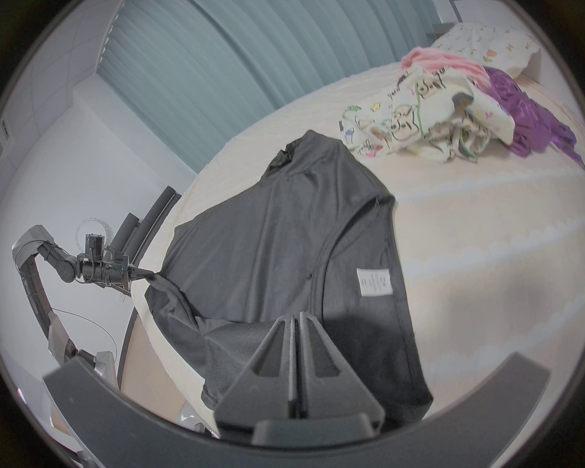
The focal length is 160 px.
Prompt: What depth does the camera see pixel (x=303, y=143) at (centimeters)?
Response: 32.5 cm.

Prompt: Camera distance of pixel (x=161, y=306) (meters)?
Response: 0.267 m.

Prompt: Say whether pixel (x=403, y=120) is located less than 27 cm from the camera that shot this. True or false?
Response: True.

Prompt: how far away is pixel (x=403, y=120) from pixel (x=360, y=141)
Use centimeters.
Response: 7.5 cm.

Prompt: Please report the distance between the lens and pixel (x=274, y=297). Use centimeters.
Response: 16.1 cm.

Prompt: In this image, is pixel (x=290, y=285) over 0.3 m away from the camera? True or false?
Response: False.

